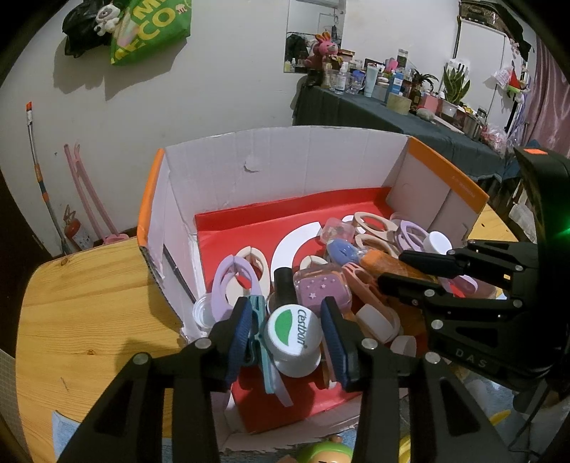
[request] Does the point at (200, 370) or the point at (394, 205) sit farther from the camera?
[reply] the point at (394, 205)
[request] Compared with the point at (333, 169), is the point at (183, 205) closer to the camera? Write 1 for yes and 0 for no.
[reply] 1
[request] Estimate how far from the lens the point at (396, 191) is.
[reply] ~10.7 inches
